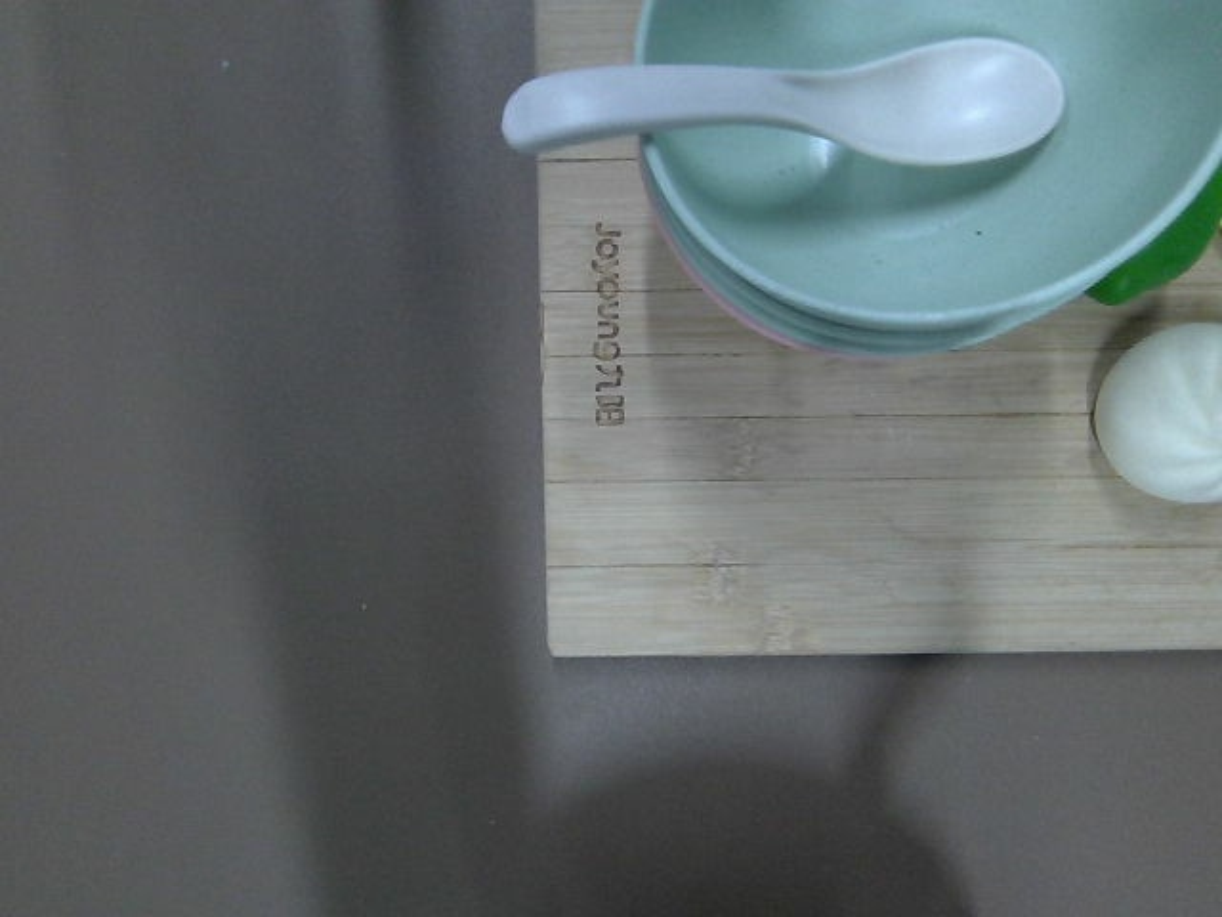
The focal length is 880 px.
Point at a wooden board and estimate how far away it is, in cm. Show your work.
Position in the image: (783, 501)
Edges: (543, 398), (1093, 398)
Span in pixels = 1093 - 543 = 550 px
True span: about 19.7 cm
Depth = focal length * true span / span in pixels = 880 * 19.7 / 550 = 31.5 cm
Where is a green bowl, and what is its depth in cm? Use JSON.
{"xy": [860, 239], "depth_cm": 25.5}
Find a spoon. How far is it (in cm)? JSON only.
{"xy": [961, 100], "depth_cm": 24.2}
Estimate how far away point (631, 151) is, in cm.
31.0
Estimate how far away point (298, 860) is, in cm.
34.4
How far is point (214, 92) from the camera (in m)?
0.323
